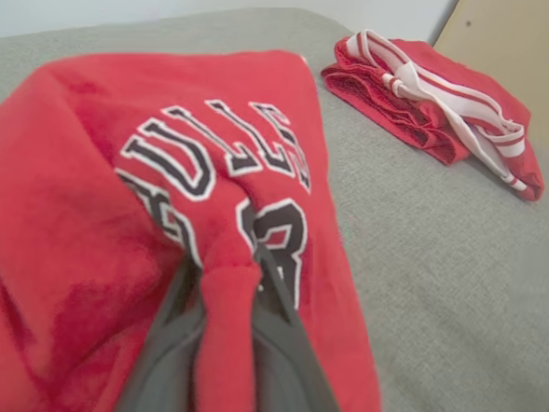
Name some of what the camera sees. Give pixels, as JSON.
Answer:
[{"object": "lettering", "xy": [241, 160]}]

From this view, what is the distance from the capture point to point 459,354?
24.2cm

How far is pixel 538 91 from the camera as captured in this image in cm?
96.8

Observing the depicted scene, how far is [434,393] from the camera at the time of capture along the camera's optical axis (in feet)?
0.727

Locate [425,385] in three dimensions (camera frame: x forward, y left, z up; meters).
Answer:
(0.223, -0.074, -0.088)

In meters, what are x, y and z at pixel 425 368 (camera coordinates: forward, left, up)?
(0.230, -0.076, -0.082)

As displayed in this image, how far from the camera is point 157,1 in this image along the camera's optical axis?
0.569 metres

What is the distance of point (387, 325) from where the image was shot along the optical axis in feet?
0.790

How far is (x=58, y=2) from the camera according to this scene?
0.475 metres

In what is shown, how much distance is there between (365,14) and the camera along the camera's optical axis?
0.936 m

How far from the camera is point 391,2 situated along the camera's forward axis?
97.5cm
